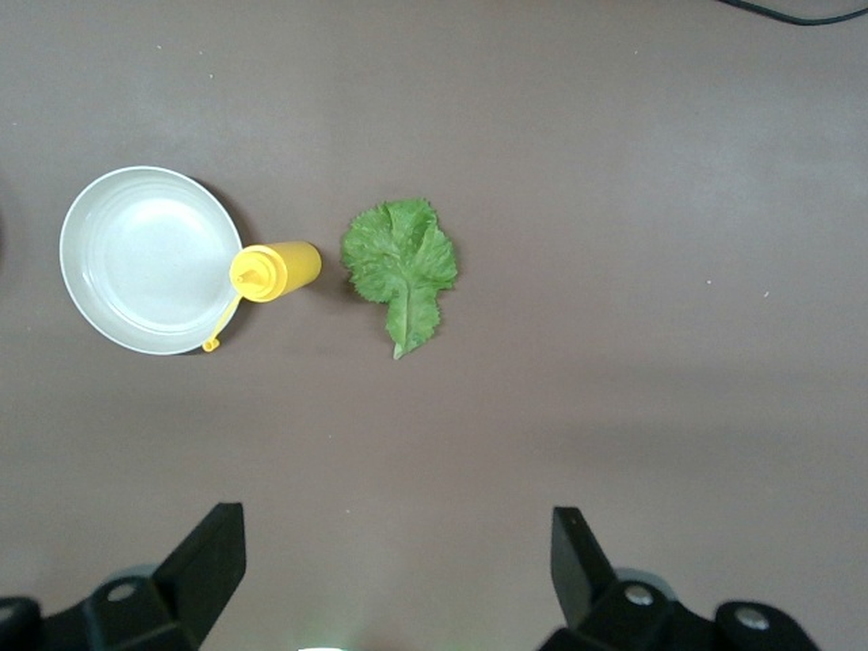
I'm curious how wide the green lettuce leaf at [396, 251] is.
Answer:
10.8 cm
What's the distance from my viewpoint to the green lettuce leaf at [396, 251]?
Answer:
55.1 cm
